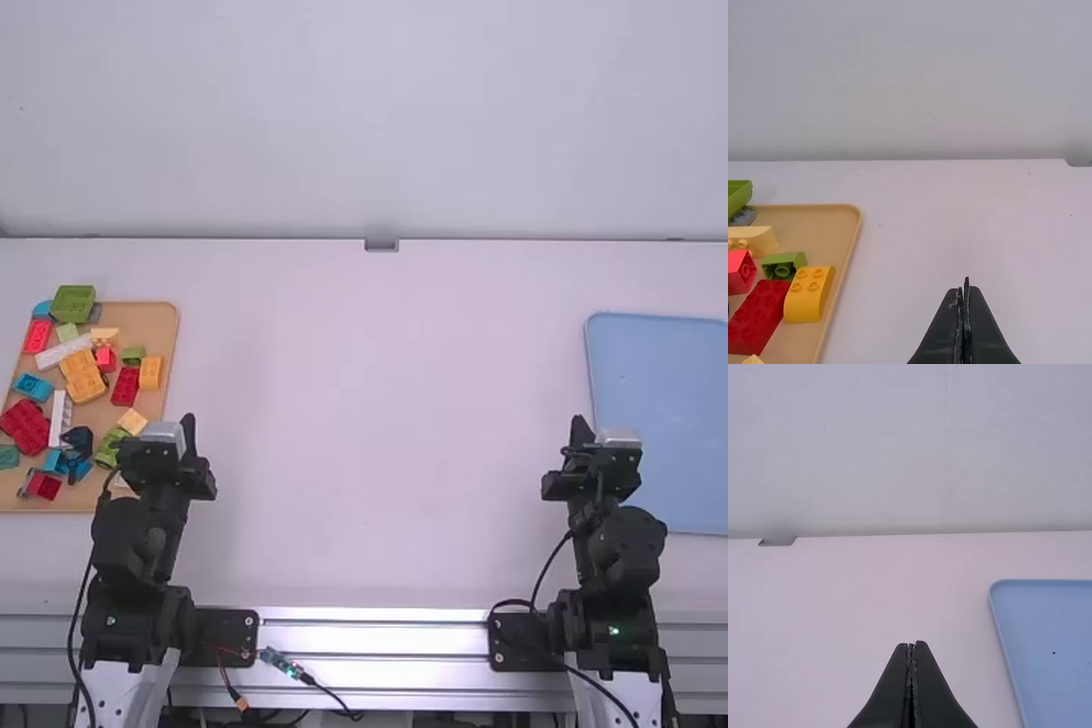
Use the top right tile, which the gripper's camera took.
The yellow curved brick seen at x=808, y=295 — how wide is it in reality (centimetres)? No need to be exact. Answer in JSON. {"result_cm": 4}
I need to know which is nearer the camera, the yellow curved brick seen at x=808, y=295 or the pale yellow sloped brick seen at x=752, y=238. Answer in JSON. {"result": "yellow curved brick"}
What's the distance from my viewpoint to the red brick seen at x=755, y=316 (centimetres)? No need to be exact. Answer in JSON. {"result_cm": 27}
